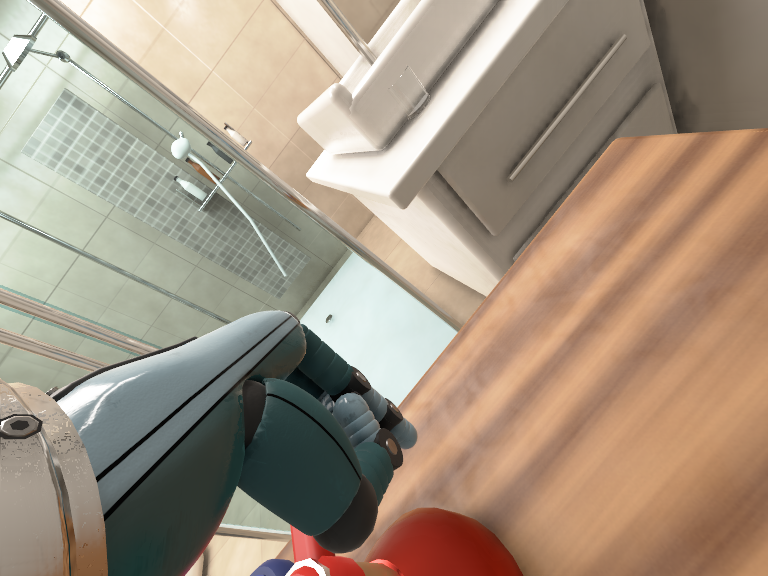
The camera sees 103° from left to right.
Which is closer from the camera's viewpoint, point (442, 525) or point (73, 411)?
point (73, 411)

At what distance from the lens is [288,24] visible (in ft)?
6.821

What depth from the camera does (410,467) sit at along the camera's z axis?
29.6 centimetres

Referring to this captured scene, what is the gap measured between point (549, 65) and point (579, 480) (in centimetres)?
80.0

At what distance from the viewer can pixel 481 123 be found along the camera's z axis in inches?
25.76

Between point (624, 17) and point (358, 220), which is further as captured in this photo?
point (358, 220)

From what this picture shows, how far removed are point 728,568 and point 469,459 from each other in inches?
5.78

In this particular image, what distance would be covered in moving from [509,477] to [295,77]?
2.666m

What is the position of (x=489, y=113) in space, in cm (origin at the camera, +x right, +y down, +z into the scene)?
(22.4, -37.1, 65.3)

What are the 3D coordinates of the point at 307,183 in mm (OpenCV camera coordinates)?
(-616, -842, 2478)

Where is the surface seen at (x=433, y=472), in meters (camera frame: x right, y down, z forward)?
(0.045, 0.166, 0.277)

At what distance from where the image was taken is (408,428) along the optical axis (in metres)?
0.135

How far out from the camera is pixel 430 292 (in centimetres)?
165.8

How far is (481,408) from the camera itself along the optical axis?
0.908 ft

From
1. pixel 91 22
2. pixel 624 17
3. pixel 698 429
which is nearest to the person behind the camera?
pixel 698 429

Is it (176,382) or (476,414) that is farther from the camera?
(476,414)

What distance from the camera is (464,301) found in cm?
144.7

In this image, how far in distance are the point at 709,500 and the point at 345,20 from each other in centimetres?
129.6

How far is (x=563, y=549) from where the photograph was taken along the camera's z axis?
0.627 feet

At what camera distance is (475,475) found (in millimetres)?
251

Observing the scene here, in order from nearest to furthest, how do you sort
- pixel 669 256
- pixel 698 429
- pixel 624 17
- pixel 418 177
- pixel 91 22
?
pixel 698 429 < pixel 669 256 < pixel 418 177 < pixel 624 17 < pixel 91 22

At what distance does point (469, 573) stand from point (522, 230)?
2.642 feet

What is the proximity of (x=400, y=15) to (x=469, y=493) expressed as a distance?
1.348 m
